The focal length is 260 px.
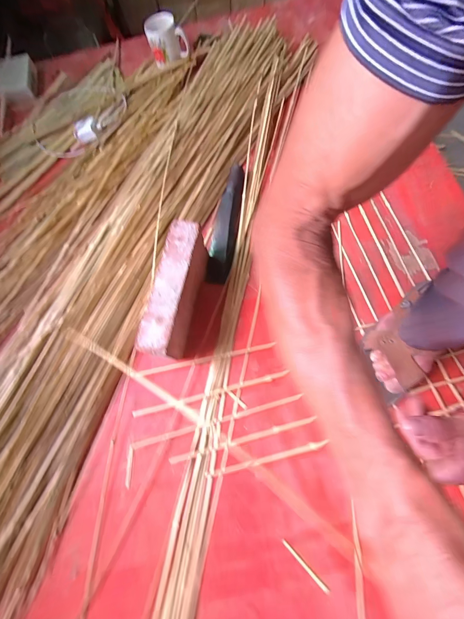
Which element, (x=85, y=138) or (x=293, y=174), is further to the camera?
(x=85, y=138)

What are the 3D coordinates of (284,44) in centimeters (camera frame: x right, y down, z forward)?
(14.2, -71.1, 69.3)

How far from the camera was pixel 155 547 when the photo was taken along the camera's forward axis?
380 mm

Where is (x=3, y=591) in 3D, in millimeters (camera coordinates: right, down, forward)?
(-322, 398, 364)

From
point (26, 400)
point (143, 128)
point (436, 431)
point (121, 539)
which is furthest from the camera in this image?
point (143, 128)

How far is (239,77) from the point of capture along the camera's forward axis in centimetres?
64.9

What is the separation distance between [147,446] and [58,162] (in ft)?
2.323

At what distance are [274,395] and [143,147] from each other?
2.084 ft

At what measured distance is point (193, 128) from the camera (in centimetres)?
59.6

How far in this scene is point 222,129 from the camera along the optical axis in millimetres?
617

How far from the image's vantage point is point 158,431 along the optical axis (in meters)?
0.438

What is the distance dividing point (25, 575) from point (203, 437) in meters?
0.307

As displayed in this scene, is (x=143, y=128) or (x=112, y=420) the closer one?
(x=112, y=420)

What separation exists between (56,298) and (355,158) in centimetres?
51.3

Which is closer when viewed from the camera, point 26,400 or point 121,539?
point 121,539

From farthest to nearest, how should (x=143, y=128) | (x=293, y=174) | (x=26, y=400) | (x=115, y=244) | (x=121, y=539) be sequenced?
(x=143, y=128) → (x=115, y=244) → (x=26, y=400) → (x=121, y=539) → (x=293, y=174)

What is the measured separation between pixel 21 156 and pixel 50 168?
3.55 inches

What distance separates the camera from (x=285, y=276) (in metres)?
0.199

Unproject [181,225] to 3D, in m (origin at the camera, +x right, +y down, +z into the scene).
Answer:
(-0.085, -0.144, 0.439)

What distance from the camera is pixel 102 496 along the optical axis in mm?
409

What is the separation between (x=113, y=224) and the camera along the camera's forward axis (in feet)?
1.712

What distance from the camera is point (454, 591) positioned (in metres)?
0.118

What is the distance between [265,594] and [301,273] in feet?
1.479
